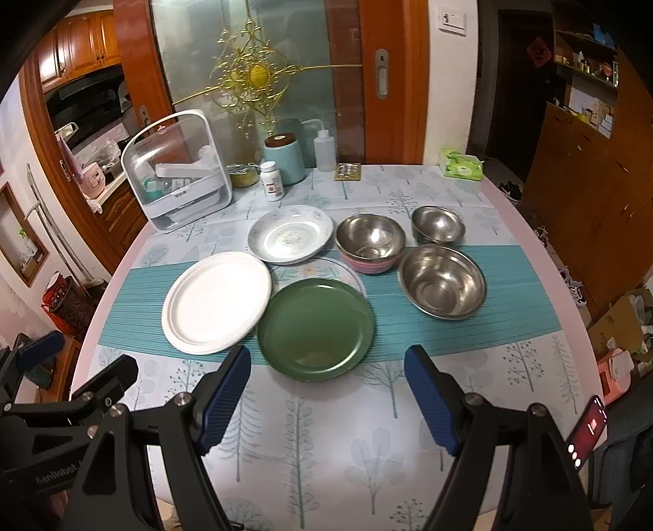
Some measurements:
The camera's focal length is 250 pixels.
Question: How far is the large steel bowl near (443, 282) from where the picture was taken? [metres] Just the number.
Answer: 0.408

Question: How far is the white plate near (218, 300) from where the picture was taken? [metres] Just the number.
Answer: 0.426

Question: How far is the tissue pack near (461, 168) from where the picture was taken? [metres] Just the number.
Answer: 0.631

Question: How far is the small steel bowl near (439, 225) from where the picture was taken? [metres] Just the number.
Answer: 0.456

